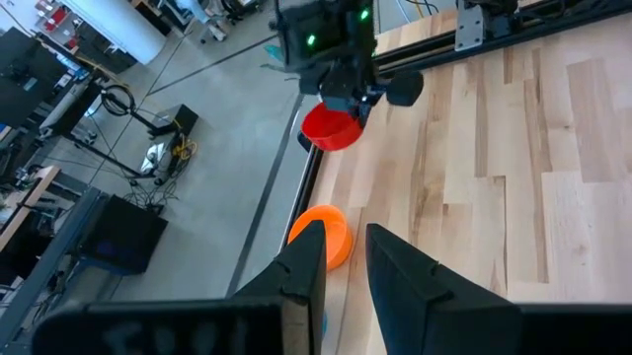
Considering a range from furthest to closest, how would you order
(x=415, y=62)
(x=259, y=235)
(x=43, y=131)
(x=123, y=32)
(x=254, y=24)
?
1. (x=123, y=32)
2. (x=254, y=24)
3. (x=43, y=131)
4. (x=259, y=235)
5. (x=415, y=62)

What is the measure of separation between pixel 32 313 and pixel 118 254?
1.00 m

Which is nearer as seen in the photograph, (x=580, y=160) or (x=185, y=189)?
(x=580, y=160)

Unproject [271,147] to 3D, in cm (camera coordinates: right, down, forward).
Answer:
(-36.9, -25.6, 247.5)

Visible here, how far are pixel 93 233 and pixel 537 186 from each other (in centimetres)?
270.6

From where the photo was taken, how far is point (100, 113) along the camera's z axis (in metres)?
4.77

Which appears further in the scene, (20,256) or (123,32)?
(123,32)

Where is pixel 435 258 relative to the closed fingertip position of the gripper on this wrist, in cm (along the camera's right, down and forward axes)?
(16.2, 9.6, 35.7)

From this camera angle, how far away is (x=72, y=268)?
2.67 meters

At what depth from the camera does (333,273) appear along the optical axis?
0.55m

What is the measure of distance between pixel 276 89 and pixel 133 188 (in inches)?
69.40

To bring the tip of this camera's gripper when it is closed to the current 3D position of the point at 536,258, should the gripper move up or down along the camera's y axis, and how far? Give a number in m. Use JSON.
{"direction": "down", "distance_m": 0.079}

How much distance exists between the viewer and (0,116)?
238.1 centimetres

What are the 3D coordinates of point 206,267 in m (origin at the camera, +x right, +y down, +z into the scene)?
(-0.761, 0.594, 2.167)

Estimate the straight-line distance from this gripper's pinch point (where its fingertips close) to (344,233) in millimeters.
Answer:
424

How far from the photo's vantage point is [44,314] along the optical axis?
8.681 ft

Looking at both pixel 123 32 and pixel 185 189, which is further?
pixel 123 32

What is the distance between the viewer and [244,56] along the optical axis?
375.6cm

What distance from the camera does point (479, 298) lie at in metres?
0.06

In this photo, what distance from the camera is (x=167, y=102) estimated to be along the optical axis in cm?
435.1

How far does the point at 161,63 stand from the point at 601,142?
5967 millimetres

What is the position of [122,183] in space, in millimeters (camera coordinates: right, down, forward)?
(-2062, 36, 3340)

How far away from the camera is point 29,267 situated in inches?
95.57

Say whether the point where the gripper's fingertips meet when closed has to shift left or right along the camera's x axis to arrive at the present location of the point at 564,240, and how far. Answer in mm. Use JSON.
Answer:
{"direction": "right", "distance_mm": 293}

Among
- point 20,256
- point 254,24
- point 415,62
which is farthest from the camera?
point 254,24

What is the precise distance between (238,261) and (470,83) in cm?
178.1

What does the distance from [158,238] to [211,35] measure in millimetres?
3449
